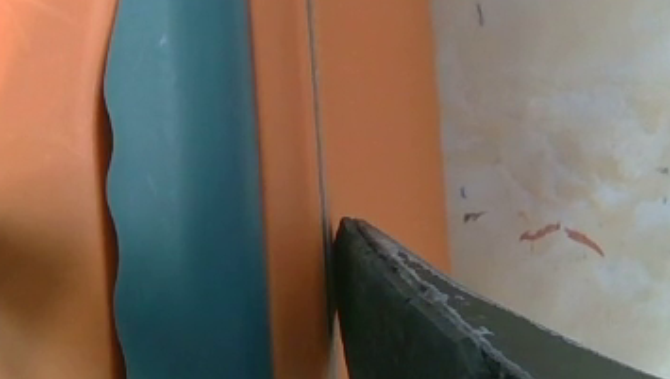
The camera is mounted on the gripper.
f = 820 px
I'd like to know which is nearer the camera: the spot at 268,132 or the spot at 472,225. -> The spot at 268,132
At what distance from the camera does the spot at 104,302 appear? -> 126 mm
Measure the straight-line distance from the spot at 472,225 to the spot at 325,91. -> 129 mm
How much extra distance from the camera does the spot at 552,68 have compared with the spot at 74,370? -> 123 mm
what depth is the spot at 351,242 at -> 140 mm
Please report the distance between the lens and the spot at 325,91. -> 146 mm
